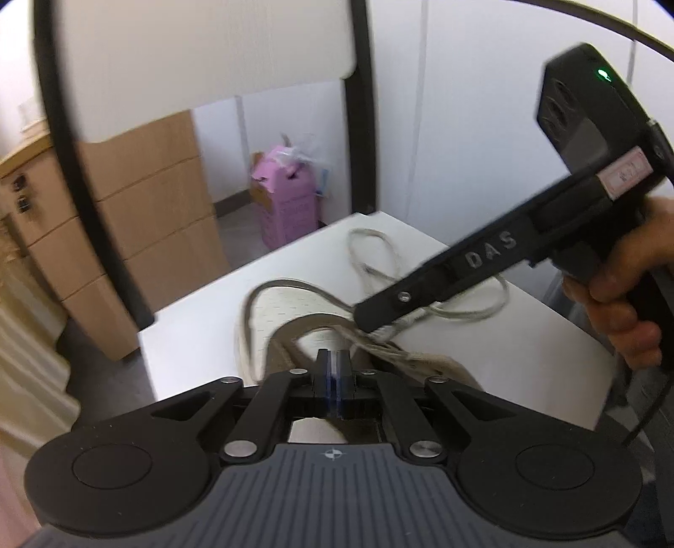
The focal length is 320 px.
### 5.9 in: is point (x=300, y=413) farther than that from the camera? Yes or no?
no

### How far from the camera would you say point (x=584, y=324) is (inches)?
approx. 10.4 in

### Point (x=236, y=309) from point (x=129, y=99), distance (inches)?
approx. 8.8 in

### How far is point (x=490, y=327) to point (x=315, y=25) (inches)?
approx. 13.9 in

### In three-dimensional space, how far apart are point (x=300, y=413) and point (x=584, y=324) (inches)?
approx. 13.2 in

